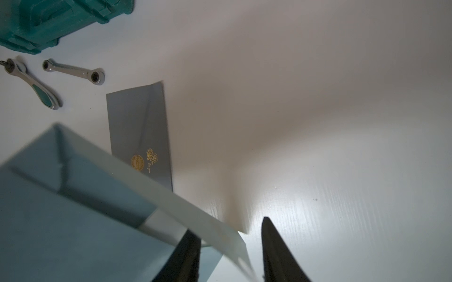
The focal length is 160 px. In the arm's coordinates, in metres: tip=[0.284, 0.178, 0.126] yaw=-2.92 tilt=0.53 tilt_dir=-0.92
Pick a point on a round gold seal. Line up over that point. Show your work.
Round gold seal: at (137, 161)
Going straight down, the gripper lands at: (251, 180)
Offset right in the image ≈ -0.182 m
Offset up in the image ≈ 0.016 m
Image right, in the arm's axes = (cos(yaw), sin(yaw)) = (cos(-2.92), sin(-2.92)) = (-0.976, -0.220)
Image up, in the arm's axes = (-sin(yaw), cos(yaw)) = (0.220, -0.976)
Move = offset right × image right + offset up × image up = -0.182 × (-0.976, -0.220) + 0.016 × (0.220, -0.976) = (0.181, 0.024) m
Target = tip + move = (0.284, 0.178) + (0.181, 0.024) = (0.465, 0.202) m
Length of the move = √(0.181² + 0.024²) = 0.183 m
Lined up already (within 0.02 m)? 0.183 ≥ 0.02, so no
